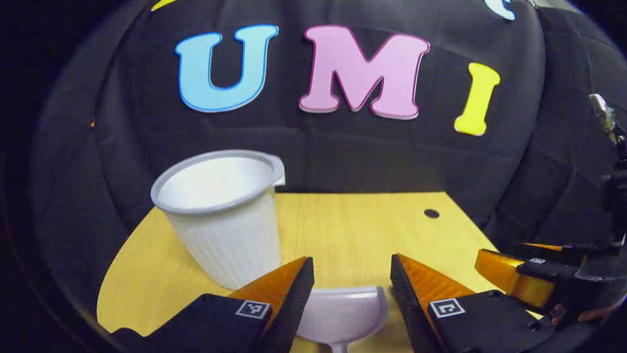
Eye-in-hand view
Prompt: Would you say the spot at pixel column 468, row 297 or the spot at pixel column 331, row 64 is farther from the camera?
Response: the spot at pixel column 331, row 64

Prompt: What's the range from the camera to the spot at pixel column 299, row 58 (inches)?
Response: about 11.4 inches

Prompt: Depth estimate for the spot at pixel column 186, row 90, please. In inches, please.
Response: about 12.3 inches

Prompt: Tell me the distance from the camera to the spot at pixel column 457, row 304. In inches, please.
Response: about 2.1 inches

